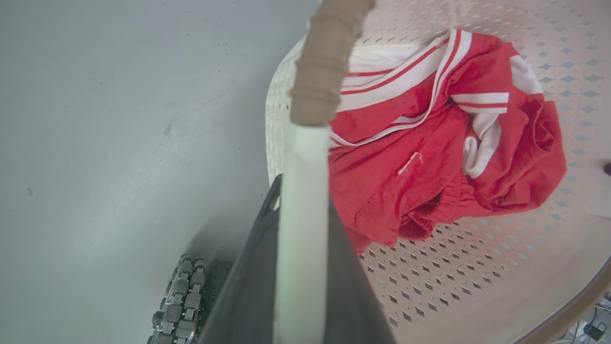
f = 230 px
<question>The point at column 407, row 168: more than 41cm from the lens or not?
a) No
b) Yes</question>
<answer>a</answer>
